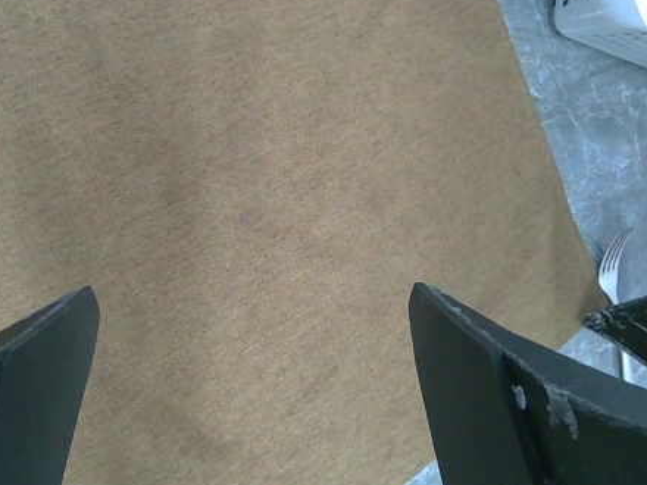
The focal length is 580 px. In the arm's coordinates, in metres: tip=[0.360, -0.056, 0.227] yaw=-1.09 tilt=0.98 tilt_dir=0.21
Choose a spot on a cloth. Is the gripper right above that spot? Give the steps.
Cloth: pixel (225, 100)
Going straight down, the gripper lands at: (125, 273)
Offset right in the picture ≈ 0.062 m
Offset up in the picture ≈ 0.111 m
Picture right, in the arm's axes = (cos(yaw), sin(yaw)) = (cos(-1.09), sin(-1.09)) = (0.462, -0.887)
Picture up, in the arm's axes = (-sin(yaw), cos(yaw)) = (0.887, 0.462)
Move = offset right × picture right + offset up × picture up = 0.062 × (0.462, -0.887) + 0.111 × (0.887, 0.462) = (0.127, -0.004) m
New position = tip + move = (0.360, -0.056) + (0.127, -0.004) = (0.487, -0.060) m
Length of the move = √(0.127² + (-0.004)²) = 0.127 m
Lined up (within 0.02 m)? 0.127 ≥ 0.02, so no
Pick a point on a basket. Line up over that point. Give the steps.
Basket: pixel (608, 11)
Going straight down, the gripper lands at: (125, 273)
Offset right in the picture ≈ 0.333 m
Offset up in the picture ≈ 0.187 m
Picture right, in the arm's axes = (cos(yaw), sin(yaw)) = (cos(-1.09), sin(-1.09)) = (0.462, -0.887)
Picture up, in the arm's axes = (-sin(yaw), cos(yaw)) = (0.887, 0.462)
Move = offset right × picture right + offset up × picture up = 0.333 × (0.462, -0.887) + 0.187 × (0.887, 0.462) = (0.320, -0.209) m
New position = tip + move = (0.360, -0.056) + (0.320, -0.209) = (0.680, -0.265) m
Length of the move = √(0.320² + (-0.209)²) = 0.382 m
Lined up before the move (within 0.02 m)? 0.382 ≥ 0.02, so no
